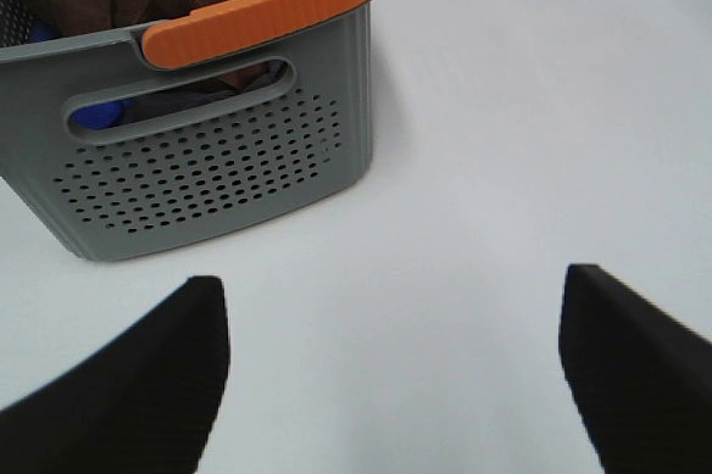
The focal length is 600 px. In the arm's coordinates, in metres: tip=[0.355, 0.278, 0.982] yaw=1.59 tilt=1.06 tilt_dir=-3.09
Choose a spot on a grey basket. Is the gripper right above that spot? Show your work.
Grey basket: pixel (209, 168)
Spot straight below the gripper: below the image
Gap right in the image ≈ -0.116 m
Gap up in the image ≈ 0.178 m
Image right, in the arm's axes = (cos(yaw), sin(yaw)) = (cos(1.59), sin(1.59)) = (-0.019, 1.000)
Image up, in the arm's axes = (-sin(yaw), cos(yaw)) = (-1.000, -0.019)
Move = gap right × image right + gap up × image up = -0.116 × (-0.019, 1.000) + 0.178 × (-1.000, -0.019) = (-0.176, -0.119) m
Target = tip + move = (0.355, 0.278) + (-0.176, -0.119) = (0.179, 0.159) m
Distance to move = √((-0.176)² + (-0.119)²) = 0.212 m
Lined up (within 0.02 m)? 0.212 ≥ 0.02, so no
